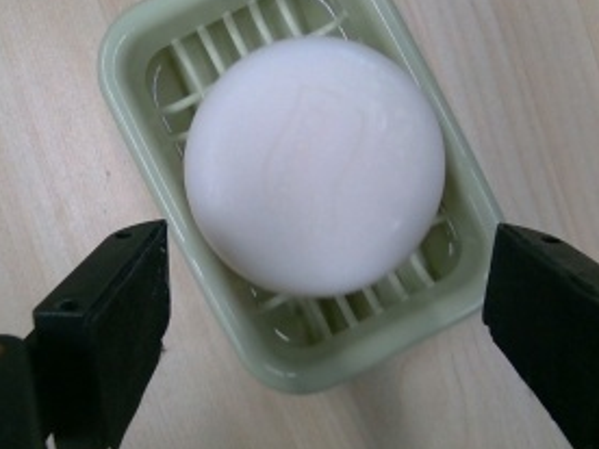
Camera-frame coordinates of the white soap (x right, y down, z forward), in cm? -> [0.8, -1.4, 10.9]
